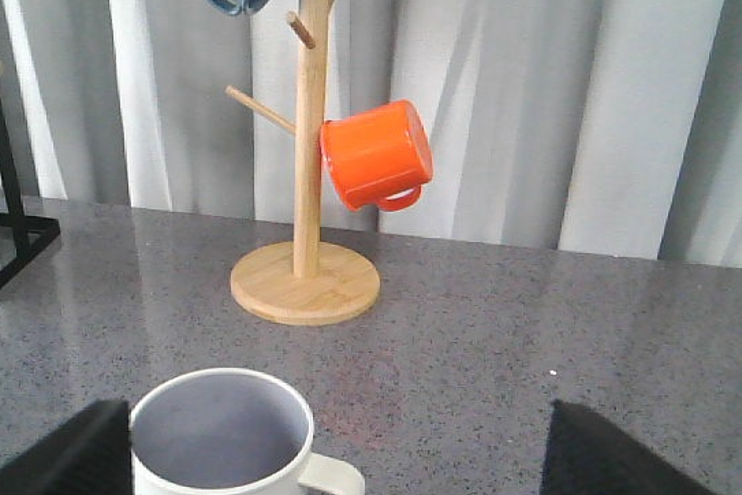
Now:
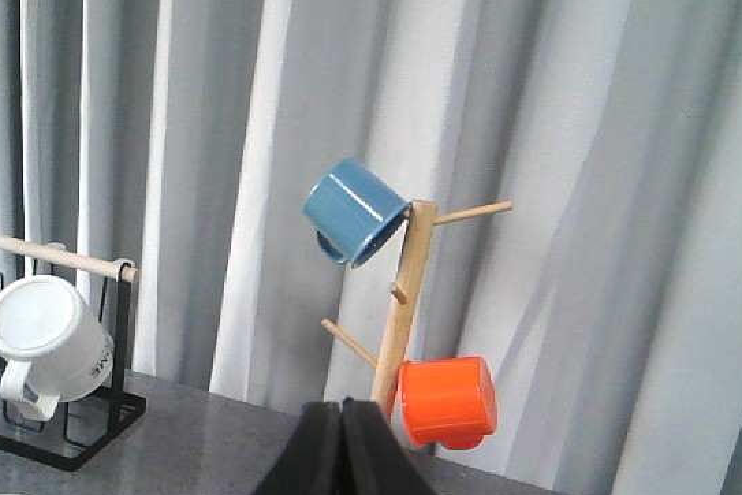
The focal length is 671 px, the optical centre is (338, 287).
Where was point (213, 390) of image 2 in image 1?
[135, 204]
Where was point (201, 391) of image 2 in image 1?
[120, 206]
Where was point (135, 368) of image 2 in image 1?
[44, 194]
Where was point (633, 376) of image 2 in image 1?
[575, 109]
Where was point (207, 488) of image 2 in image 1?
[138, 294]
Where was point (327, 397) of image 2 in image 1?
[257, 189]
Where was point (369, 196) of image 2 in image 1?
out of view
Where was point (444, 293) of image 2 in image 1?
[365, 49]
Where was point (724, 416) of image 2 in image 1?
[671, 131]
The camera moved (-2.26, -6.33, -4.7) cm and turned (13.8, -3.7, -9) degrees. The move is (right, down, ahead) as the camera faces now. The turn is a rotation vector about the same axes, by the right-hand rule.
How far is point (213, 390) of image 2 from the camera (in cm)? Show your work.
In image 1: (135, 204)
Lens distortion: small
With the camera's turn undone = (135, 204) rotated by (-13.8, 3.7, 9) degrees = (185, 339)
Disparity in y = 339 - 390 = -51 px
Pixels from centre = 339 - 287 = 52 px
Depth = (focal length × move down - pixels from centre × move ahead) / disparity = (671 × (-6.33) - 52 × (-4.7)) / (-51) = (-4247.43 - (-244.4)) / (-51) = -4003.03 / (-51) = 78.5 cm
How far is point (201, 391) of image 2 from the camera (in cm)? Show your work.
In image 1: (120, 206)
Lens distortion: small
With the camera's turn undone = (120, 206) rotated by (-13.8, 3.7, 9) degrees = (170, 339)
Disparity in y = 339 - 391 = -52 px
Pixels from centre = 339 - 287 = 52 px
Depth = (focal length × move down - pixels from centre × move ahead) / disparity = (671 × (-6.33) - 52 × (-4.7)) / (-52) = (-4247.43 - (-244.4)) / (-52) = -4003.03 / (-52) = 77.0 cm
